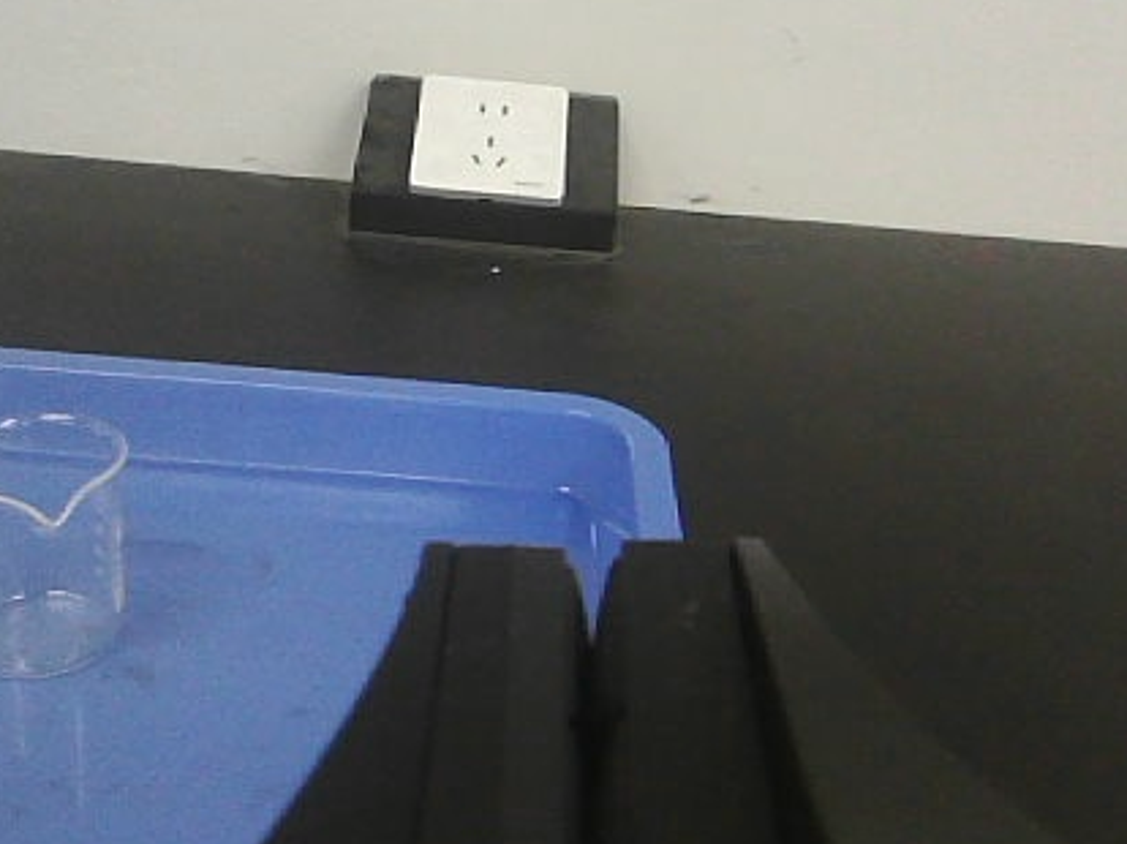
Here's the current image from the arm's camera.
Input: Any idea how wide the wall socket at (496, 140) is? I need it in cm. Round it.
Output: 9 cm
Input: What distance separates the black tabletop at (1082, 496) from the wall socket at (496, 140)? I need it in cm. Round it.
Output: 38 cm or so.
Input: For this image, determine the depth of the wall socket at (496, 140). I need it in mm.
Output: That's 778 mm.
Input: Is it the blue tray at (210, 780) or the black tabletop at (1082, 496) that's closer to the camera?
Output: The blue tray is nearer.
